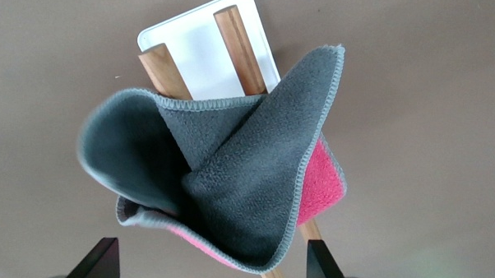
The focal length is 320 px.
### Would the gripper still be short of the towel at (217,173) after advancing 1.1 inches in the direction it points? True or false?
false

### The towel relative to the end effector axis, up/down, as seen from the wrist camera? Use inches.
up by 1.4 inches

